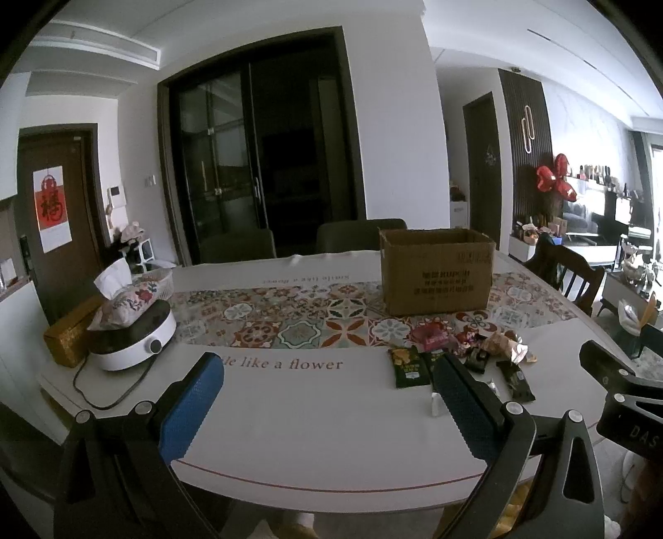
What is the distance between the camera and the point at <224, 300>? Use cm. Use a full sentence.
In this image, the depth of the point at <224, 300> is roughly 68.9cm.
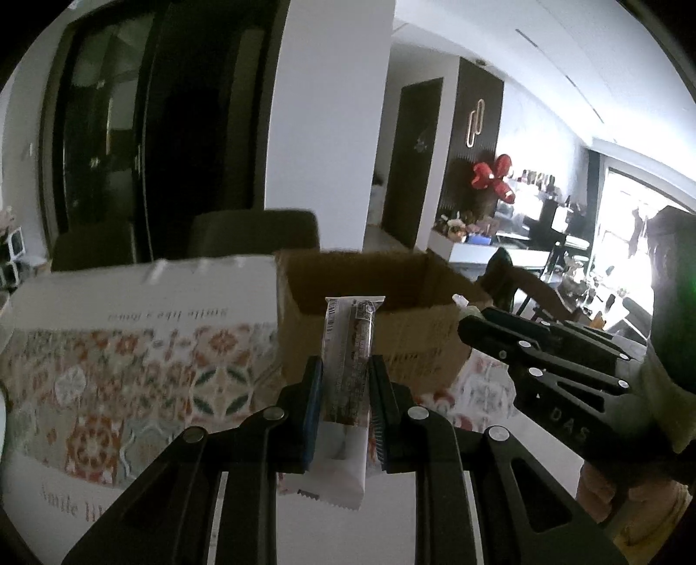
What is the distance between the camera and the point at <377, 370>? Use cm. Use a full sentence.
In this image, the depth of the point at <377, 370> is roughly 10.9cm.
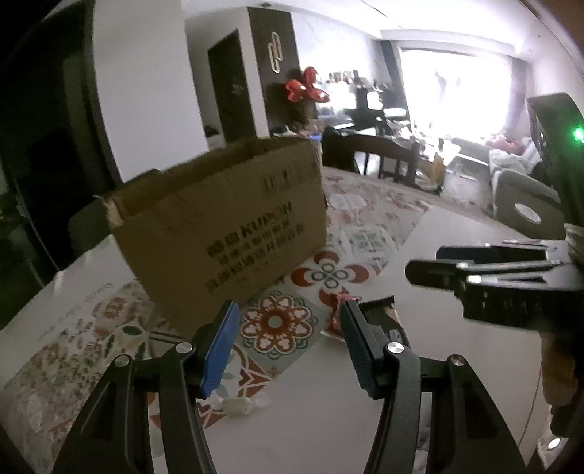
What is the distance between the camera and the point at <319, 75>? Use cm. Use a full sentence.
In this image, the depth of the point at <319, 75> is roughly 242.2cm.
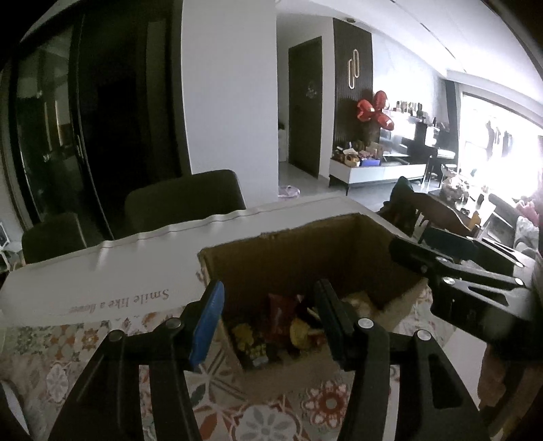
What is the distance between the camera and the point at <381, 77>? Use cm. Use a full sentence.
In this image, the depth of the point at <381, 77> is roughly 200.7cm.
